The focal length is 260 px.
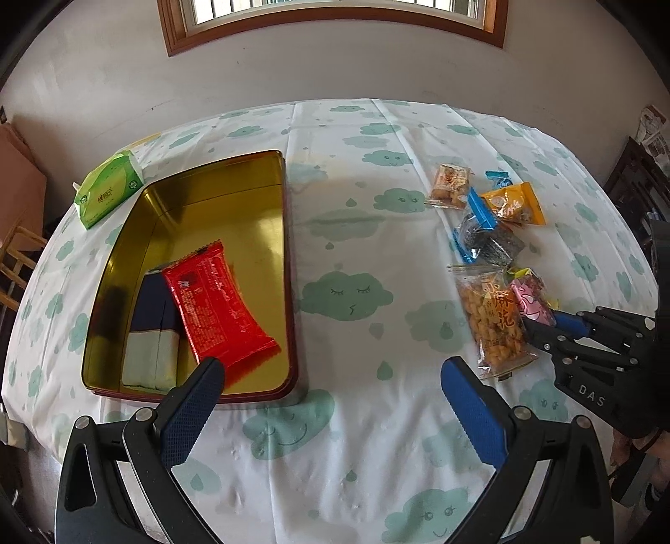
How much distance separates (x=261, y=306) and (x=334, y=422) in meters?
0.11

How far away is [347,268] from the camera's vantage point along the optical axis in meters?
0.22

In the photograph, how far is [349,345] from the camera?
183mm

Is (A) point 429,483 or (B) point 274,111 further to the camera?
(B) point 274,111

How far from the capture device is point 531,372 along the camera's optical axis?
6.25 inches

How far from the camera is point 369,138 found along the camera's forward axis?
0.35 metres

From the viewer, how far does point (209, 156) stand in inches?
13.53

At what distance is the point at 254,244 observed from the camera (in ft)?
0.78

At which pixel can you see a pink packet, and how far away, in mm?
[532, 299], 160 mm

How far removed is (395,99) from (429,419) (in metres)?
1.27

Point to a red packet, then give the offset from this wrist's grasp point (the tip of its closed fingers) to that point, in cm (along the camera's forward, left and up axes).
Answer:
(218, 306), offset (4.9, 8.6, 1.9)

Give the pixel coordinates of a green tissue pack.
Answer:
(109, 188)

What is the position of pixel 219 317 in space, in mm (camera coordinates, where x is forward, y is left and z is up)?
(175, 83, -24)

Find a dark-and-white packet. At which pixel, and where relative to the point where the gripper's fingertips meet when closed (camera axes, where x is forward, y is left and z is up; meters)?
(153, 335), offset (0.038, 0.144, -0.006)

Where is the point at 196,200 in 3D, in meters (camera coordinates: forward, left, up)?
(0.271, 0.167, 0.102)

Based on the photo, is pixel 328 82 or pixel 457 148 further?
pixel 328 82

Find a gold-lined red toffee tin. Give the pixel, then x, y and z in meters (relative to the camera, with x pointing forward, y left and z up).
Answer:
(268,176), at (0.265, 0.073, 0.121)

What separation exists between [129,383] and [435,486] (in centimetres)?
23.7

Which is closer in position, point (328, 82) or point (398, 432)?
point (398, 432)

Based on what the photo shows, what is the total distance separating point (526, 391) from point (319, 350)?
6.77 inches

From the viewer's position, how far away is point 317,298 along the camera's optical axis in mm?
204

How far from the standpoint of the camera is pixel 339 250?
0.23 metres
